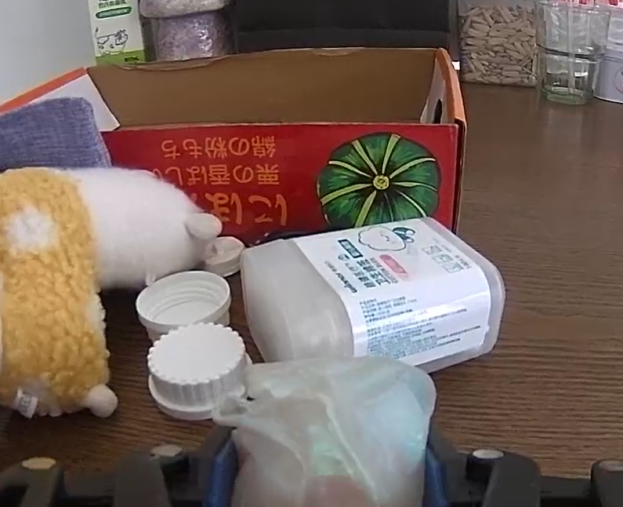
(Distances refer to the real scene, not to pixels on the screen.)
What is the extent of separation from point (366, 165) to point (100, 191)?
0.12m

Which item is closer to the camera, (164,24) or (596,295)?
(596,295)

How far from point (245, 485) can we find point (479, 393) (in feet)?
0.41

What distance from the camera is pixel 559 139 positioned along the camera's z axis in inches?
18.37

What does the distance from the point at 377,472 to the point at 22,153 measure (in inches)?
10.29

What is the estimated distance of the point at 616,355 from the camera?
21.8 centimetres

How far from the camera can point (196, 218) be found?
0.26m

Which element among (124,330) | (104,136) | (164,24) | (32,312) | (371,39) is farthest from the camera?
(164,24)

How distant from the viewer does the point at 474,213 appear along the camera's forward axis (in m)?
0.34

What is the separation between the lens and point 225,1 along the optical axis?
683 millimetres

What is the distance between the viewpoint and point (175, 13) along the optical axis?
0.68 metres

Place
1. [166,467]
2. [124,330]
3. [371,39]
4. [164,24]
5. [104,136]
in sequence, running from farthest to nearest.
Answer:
[164,24] > [371,39] > [104,136] > [124,330] > [166,467]

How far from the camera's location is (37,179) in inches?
8.45

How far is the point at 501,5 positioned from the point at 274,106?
0.30 meters

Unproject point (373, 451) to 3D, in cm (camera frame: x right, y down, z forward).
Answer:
(1.2, 3.8, 10.6)

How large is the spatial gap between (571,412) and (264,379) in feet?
0.43

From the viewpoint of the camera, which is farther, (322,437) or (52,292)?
(52,292)

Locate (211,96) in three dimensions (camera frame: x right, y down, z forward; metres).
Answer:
(-0.089, -0.140, 0.500)

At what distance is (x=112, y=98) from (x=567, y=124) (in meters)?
0.43

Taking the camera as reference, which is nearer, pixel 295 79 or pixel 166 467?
pixel 166 467

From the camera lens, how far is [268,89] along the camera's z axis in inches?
19.26

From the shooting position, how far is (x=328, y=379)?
0.12m

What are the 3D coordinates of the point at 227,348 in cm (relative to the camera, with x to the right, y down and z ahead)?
(-3.1, 3.5, 21.2)
